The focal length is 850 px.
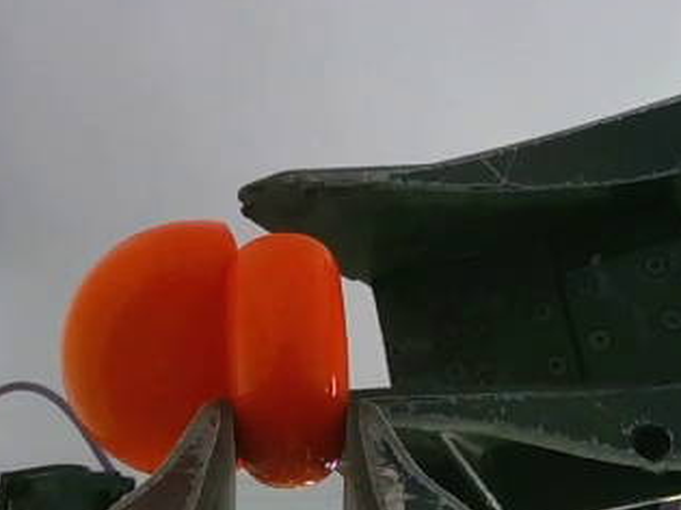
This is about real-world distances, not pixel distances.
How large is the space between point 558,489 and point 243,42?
0.581 m

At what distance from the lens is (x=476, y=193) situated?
0.627 feet

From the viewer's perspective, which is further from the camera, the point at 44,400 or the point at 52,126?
the point at 44,400

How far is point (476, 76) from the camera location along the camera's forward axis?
0.774 m

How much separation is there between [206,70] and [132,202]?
0.451 feet

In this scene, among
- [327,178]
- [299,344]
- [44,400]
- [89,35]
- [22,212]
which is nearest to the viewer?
[299,344]

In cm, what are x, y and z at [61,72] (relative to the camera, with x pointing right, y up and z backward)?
(-23.1, 15.1, -69.5)

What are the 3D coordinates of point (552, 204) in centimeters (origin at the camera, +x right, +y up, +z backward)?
(5.0, 1.2, -20.4)

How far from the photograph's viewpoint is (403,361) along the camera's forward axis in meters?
0.229

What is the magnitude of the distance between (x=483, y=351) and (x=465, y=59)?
582 millimetres

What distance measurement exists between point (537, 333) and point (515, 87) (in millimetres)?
603

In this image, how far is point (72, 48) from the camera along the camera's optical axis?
68.9 centimetres

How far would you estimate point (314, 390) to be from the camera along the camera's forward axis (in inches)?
5.28

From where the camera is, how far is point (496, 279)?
8.88 inches

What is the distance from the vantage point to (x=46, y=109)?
0.706 metres

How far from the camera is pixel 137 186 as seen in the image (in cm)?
75.5

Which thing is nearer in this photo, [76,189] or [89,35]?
[89,35]

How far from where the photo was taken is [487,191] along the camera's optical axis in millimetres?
192

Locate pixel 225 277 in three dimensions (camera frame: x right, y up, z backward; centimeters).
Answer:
(-2.0, -0.4, -14.6)

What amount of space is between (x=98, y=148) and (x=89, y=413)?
617 millimetres

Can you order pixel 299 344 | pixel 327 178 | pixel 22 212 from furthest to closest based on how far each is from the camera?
pixel 22 212
pixel 327 178
pixel 299 344

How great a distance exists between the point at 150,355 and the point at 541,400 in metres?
0.081

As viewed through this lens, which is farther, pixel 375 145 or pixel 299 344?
pixel 375 145
